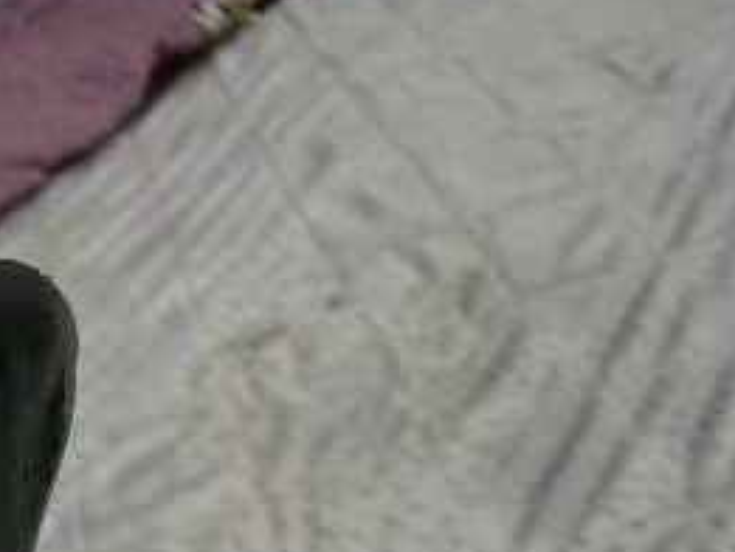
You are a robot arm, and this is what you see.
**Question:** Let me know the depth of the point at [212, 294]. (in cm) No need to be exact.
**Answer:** 77 cm

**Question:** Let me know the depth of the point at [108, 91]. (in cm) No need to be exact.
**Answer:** 104 cm

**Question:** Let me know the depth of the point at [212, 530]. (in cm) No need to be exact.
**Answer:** 60 cm

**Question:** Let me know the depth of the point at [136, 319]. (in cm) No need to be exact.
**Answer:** 77 cm

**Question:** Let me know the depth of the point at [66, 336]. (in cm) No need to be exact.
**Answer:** 10 cm

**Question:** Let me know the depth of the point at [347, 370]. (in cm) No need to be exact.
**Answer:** 68 cm

